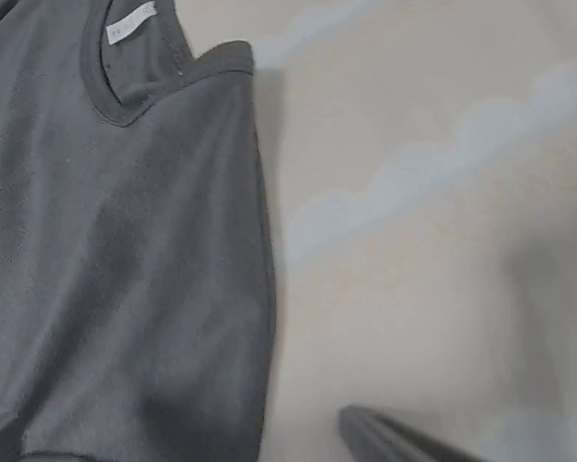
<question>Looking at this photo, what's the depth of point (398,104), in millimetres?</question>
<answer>The camera is 124 millimetres from point (398,104).</answer>
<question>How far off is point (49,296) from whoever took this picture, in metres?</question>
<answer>The depth is 0.131 metres.</answer>
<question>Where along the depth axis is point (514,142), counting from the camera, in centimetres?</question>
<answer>About 10.9 centimetres.</answer>
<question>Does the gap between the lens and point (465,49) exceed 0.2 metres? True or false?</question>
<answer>False</answer>
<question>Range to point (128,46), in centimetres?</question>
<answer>Roughly 16.7 centimetres from the viewpoint.</answer>
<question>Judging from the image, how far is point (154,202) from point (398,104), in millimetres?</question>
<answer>That's roughly 88 millimetres.</answer>
